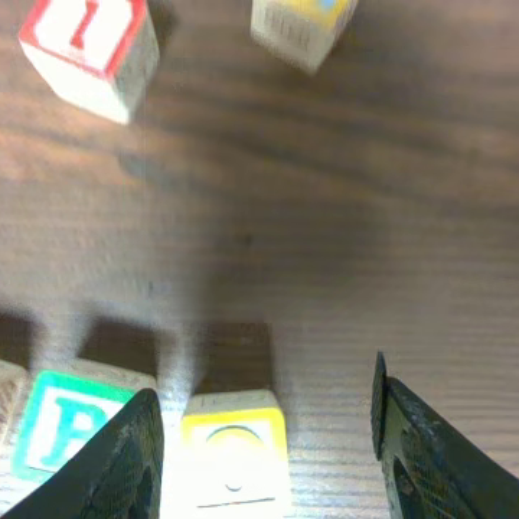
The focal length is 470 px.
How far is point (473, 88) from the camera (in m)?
0.182
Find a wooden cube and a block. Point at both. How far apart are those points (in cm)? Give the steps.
Wooden cube: pixel (297, 26), depth ≈ 15.9 cm
Block: pixel (88, 43), depth ≈ 14.3 cm
Offset across the image ≈ 6.7 cm
Depth offset = 15.9 - 14.3 = 1.6 cm
Straight-line distance = √(offset across the image² + depth offset²) = √(6.7² + 1.6²) = 6.9 cm
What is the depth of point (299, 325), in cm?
16.7
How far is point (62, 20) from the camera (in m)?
0.143
